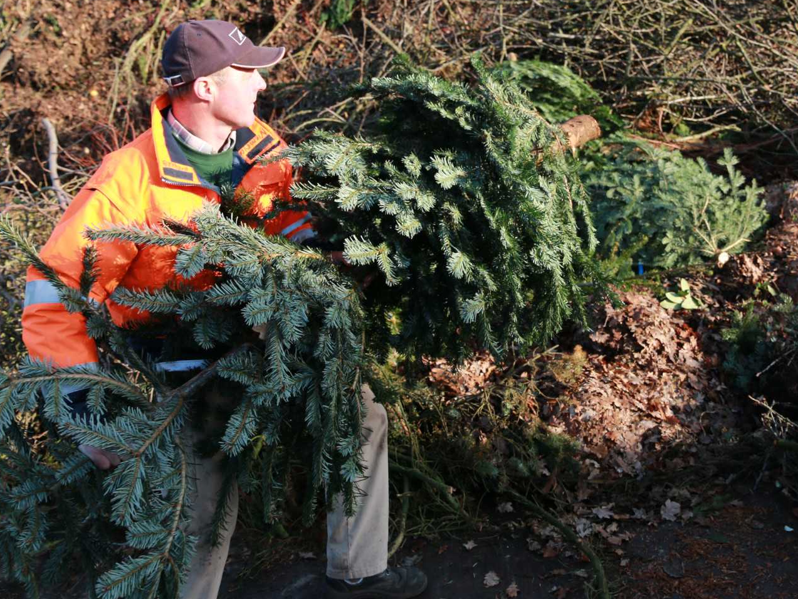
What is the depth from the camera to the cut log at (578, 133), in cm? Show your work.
Opposite edges: (565, 137), (597, 121)
Real span across the line of sight ≈ 17.0 cm
Span in pixels = √((597 - 565)² + (137 - 121)²) = 36 px
Focal length ≈ 670 px
Distance from the camera = focal length × real span / span in pixels = 670 × 17.0 / 36 = 316.4 cm
